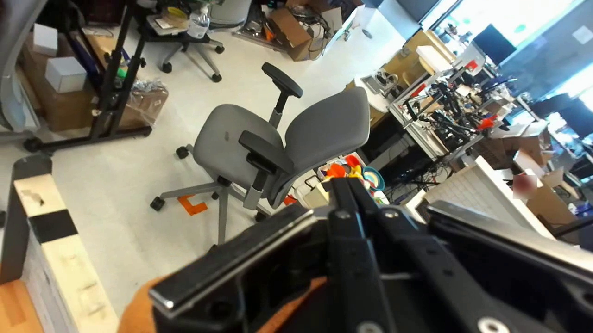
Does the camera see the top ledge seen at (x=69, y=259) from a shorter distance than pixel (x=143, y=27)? yes
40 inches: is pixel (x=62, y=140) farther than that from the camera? yes
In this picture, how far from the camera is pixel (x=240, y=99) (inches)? Close to 107.0 inches.
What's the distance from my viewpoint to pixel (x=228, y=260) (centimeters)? That's 9.7 centimeters.
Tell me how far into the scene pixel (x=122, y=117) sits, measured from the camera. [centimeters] Roughly 175.2 centimeters from the viewpoint.
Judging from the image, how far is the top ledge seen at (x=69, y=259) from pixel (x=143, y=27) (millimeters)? ~1169 millimeters
